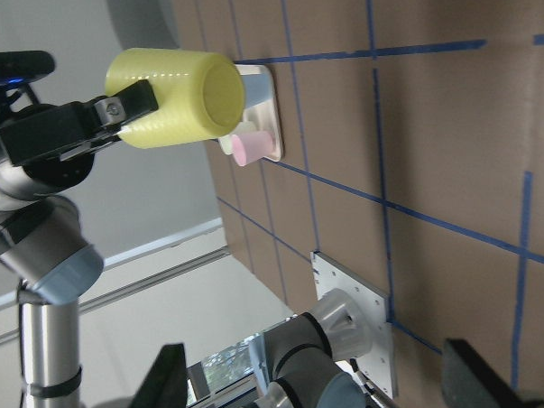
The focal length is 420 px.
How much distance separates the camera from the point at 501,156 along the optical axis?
1.560 ft

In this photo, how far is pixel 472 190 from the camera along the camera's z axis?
0.528 m

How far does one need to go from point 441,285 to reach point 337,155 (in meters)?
0.289

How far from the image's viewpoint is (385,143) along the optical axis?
64.6 centimetres

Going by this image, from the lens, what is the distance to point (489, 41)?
0.442m

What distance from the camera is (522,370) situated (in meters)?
0.554

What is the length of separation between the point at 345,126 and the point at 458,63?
260 millimetres

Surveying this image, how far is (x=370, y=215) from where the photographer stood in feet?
2.443

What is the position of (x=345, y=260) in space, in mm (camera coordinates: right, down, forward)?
(155, 118, 878)

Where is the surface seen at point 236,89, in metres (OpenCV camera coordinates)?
(-0.024, -0.078, 0.287)

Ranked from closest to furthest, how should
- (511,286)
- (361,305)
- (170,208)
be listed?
(511,286) → (361,305) → (170,208)

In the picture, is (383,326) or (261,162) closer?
(383,326)

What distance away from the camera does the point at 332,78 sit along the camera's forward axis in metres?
0.713

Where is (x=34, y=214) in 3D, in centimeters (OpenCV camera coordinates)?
(-24.9, 1.1, 44.5)

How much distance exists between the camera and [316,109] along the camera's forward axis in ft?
2.583

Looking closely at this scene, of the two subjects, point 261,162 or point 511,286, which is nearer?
point 511,286

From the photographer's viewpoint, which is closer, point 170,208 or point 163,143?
point 163,143

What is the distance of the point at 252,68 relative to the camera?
3.116 ft

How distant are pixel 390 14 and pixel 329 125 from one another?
243 millimetres

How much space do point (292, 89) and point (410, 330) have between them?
0.511 metres

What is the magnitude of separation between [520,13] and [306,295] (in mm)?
863

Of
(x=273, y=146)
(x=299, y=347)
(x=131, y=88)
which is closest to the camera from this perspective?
(x=131, y=88)

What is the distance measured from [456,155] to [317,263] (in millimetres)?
504
